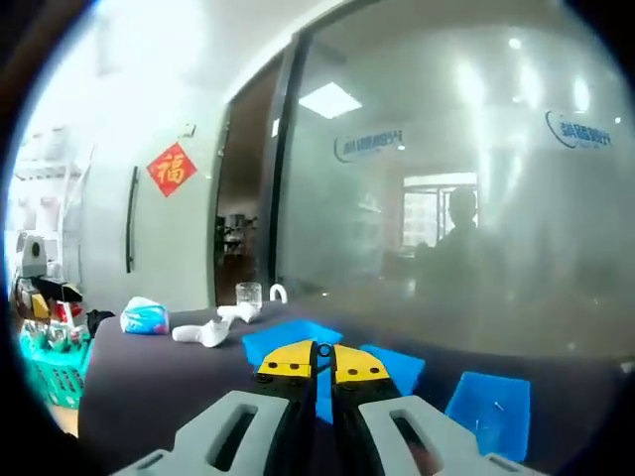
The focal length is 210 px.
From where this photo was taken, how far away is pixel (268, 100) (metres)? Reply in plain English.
From the lens, pixel (268, 100) is about 1.062 m away.

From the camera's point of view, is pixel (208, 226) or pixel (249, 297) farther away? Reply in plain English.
Measured from the camera, the farther of pixel (249, 297) and pixel (208, 226) is pixel (208, 226).

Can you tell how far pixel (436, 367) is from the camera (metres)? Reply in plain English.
In camera coordinates, pixel (436, 367) has a depth of 0.324 m.

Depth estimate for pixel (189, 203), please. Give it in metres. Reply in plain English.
The range from the camera to pixel (189, 203) is 1.328 m.

